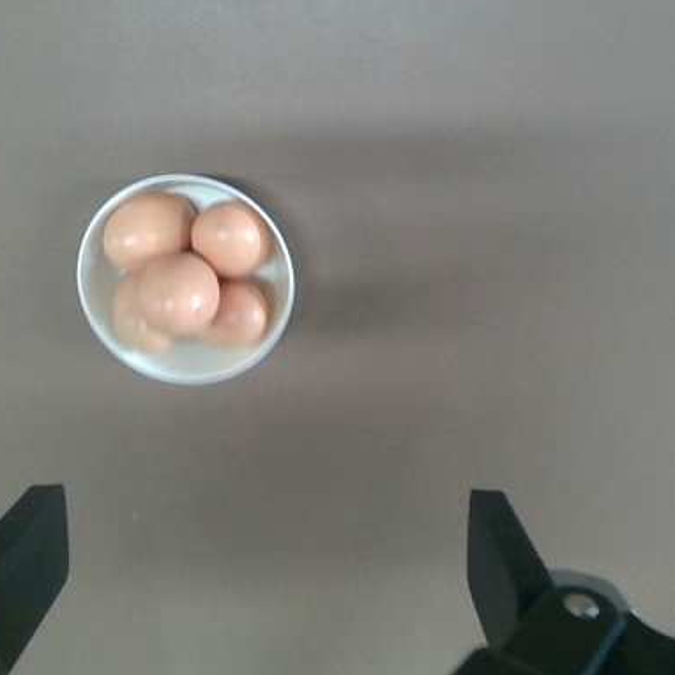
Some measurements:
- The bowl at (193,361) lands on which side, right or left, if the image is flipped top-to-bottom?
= left
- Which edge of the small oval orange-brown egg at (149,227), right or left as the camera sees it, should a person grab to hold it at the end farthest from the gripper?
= left
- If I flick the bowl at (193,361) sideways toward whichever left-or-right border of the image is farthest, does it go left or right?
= right
